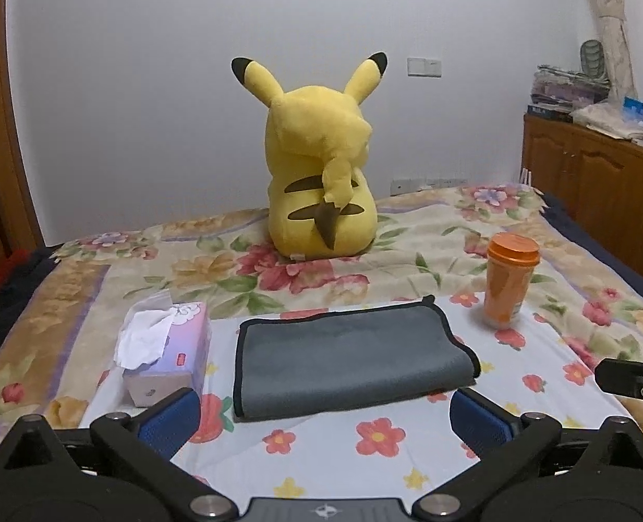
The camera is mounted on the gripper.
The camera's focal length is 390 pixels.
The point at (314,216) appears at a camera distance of 75.0 cm.
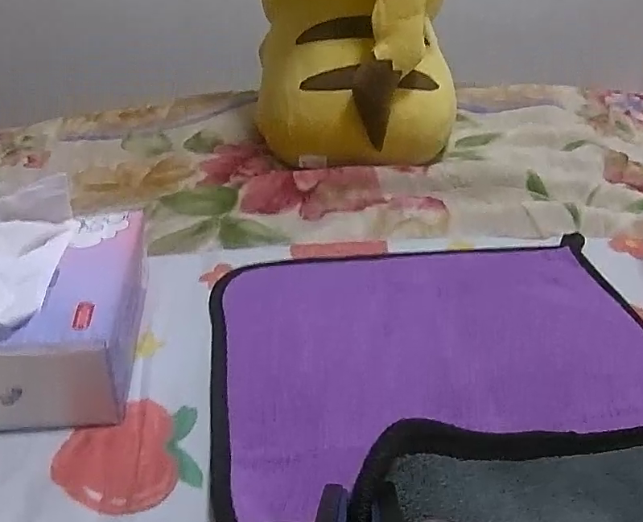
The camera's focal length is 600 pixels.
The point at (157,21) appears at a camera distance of 147.4 cm.
